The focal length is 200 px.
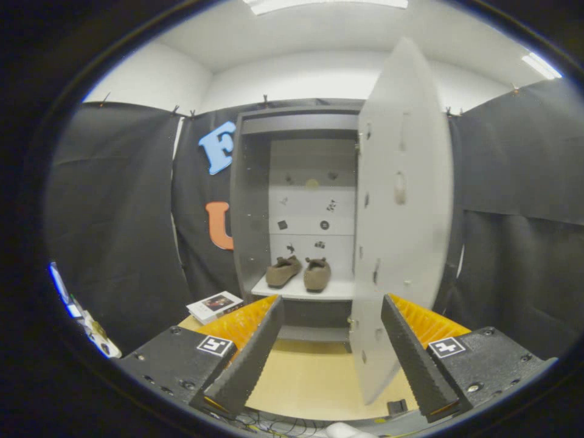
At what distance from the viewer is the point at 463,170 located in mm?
960

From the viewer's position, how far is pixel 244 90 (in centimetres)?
128.3

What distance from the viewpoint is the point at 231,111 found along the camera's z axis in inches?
49.64

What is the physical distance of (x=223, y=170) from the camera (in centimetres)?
130.7

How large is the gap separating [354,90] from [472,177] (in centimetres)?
108.6

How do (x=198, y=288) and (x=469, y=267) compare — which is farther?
(x=198, y=288)

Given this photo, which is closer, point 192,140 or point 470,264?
point 470,264

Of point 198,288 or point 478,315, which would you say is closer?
point 478,315

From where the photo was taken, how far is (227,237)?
132.5cm

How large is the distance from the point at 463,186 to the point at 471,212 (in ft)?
0.72

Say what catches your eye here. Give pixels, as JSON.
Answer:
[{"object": "grey shoe cabinet", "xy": [252, 201]}, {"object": "wooden floor", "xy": [301, 377]}]

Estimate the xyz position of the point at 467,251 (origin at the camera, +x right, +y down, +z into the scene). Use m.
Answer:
(1.193, 0.252, 0.963)

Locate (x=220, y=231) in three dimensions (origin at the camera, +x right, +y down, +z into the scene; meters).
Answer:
(-0.503, 0.093, 1.333)

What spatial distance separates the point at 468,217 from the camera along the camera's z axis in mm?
963

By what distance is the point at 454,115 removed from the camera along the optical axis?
35.23 inches

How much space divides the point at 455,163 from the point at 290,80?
1418 millimetres

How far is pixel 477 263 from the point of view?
2.790 ft

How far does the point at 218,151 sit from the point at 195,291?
4.182 ft
